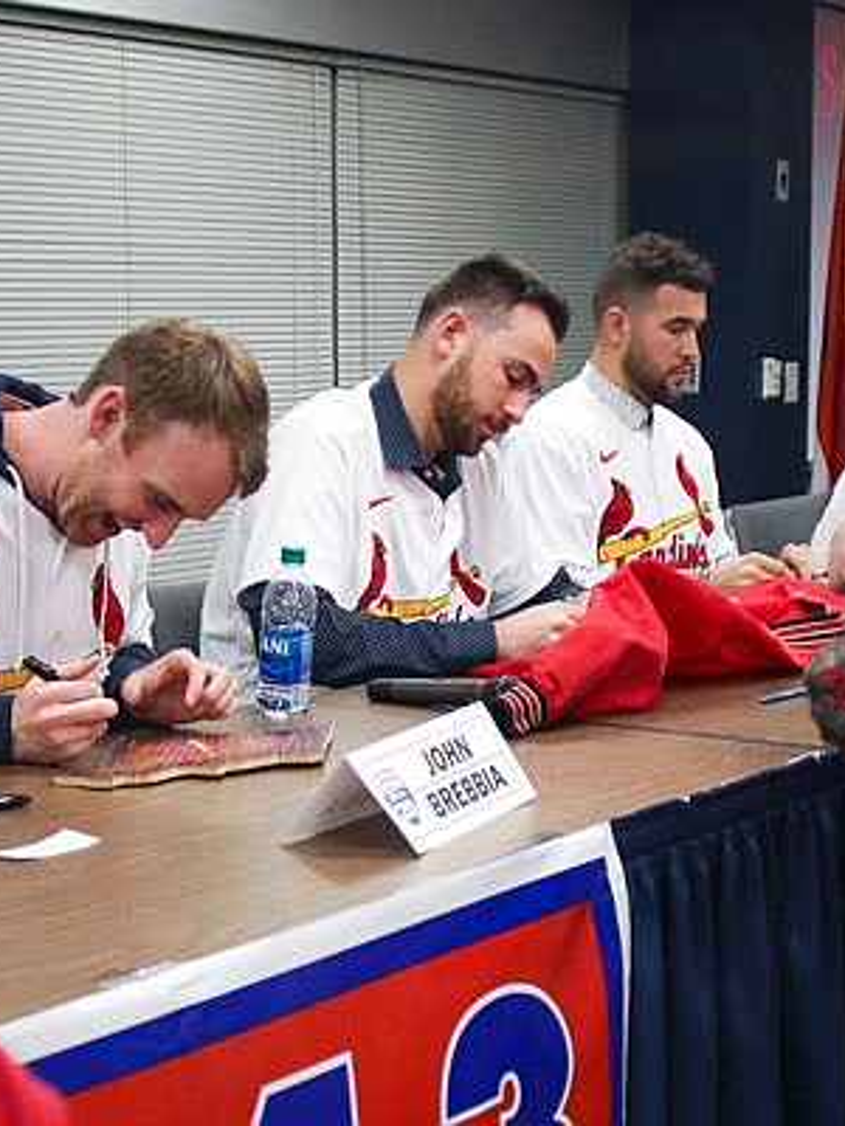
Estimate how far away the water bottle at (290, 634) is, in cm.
238.5
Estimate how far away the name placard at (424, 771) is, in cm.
185.0
